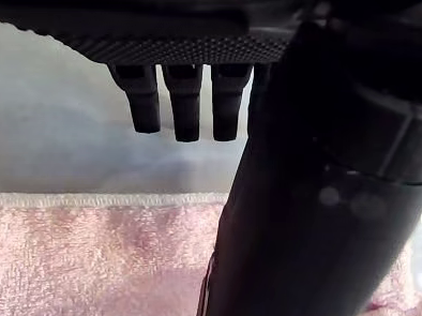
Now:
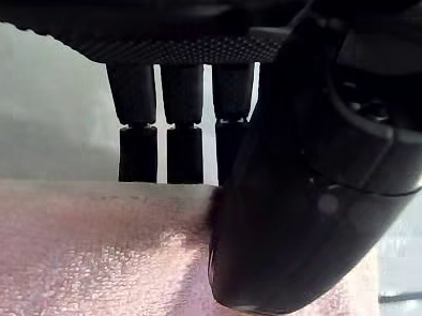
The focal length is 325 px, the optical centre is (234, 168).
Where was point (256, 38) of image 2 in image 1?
on the gripper
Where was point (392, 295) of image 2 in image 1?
hidden
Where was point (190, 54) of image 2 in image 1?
on the gripper
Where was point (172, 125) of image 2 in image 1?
hidden
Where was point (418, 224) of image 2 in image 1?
out of view
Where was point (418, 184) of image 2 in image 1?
on the gripper
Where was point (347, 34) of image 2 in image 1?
on the gripper
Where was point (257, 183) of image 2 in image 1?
on the gripper
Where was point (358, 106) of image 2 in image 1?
on the gripper
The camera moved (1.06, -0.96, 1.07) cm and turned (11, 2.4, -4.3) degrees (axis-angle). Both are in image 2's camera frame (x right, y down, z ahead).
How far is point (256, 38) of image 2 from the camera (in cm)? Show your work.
Match in image 1: it moves with the camera, so can't triangulate
Estimated depth ≈ 6.1 cm
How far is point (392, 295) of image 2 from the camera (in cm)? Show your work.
Match in image 1: hidden, so can't triangulate
Estimated depth ≈ 23.3 cm
